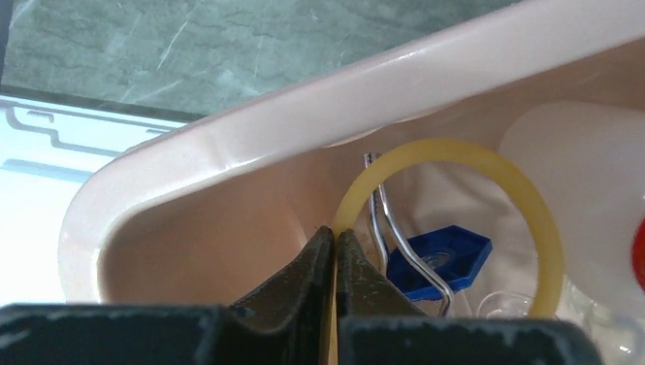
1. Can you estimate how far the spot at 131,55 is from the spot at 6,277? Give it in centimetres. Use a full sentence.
The actual distance between the spot at 6,277 and the spot at 131,55 is close to 17.0 cm.
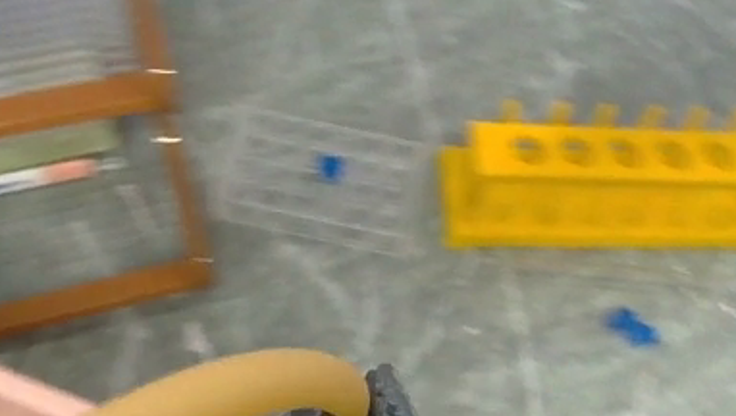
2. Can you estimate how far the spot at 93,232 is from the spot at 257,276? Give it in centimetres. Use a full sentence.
The actual distance between the spot at 257,276 and the spot at 93,232 is close to 11.3 cm.
